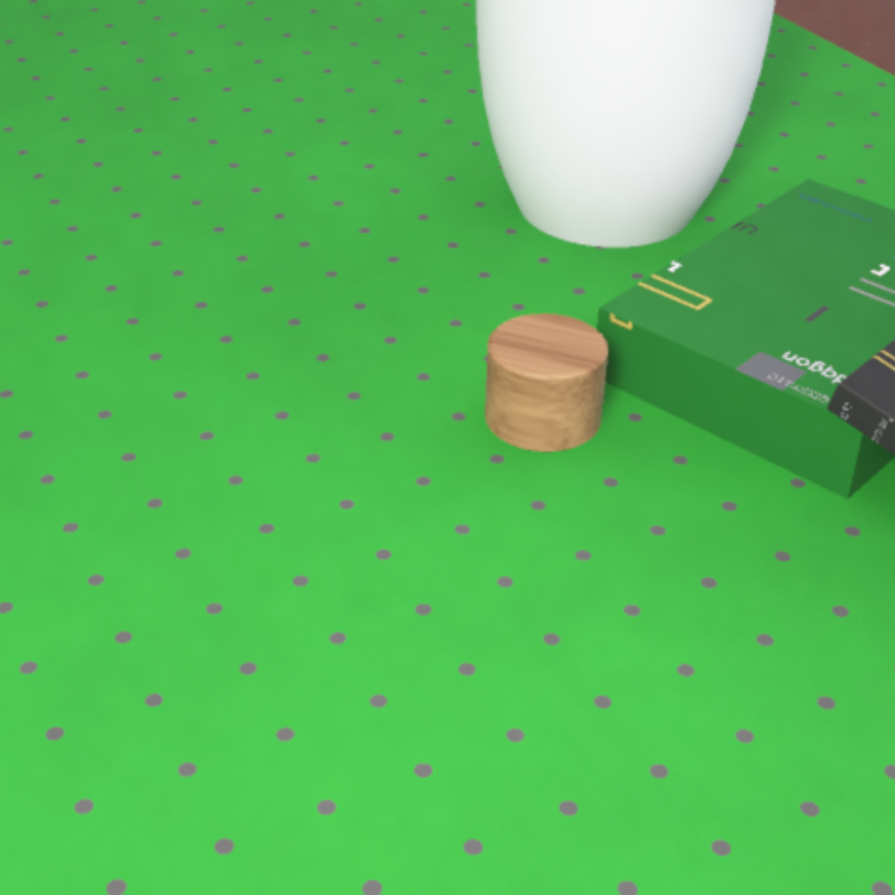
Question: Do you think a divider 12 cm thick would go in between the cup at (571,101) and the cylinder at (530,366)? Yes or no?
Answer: no

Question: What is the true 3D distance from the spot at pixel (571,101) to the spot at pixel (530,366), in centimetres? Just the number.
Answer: 11

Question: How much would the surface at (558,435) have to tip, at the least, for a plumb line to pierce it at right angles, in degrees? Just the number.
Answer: 90

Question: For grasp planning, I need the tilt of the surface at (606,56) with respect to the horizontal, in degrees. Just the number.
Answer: 88

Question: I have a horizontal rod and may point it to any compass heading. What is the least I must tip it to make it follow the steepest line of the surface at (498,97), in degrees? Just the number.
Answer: 81

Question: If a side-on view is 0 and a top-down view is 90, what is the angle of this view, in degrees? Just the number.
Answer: 36

